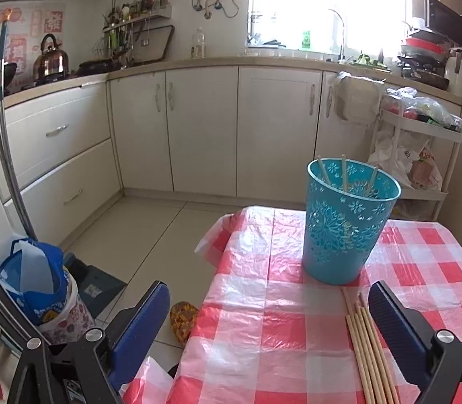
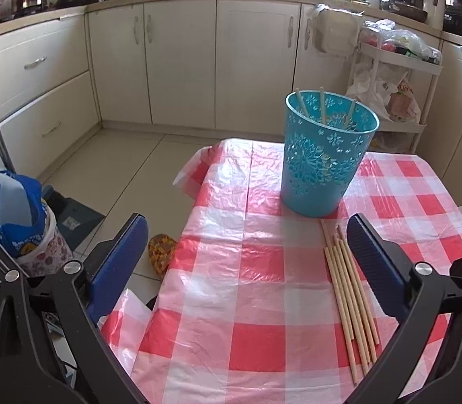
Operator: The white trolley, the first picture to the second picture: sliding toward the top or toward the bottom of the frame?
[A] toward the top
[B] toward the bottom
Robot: [A] toward the top
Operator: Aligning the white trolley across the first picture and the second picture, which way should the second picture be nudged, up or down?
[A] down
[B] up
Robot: [A] down
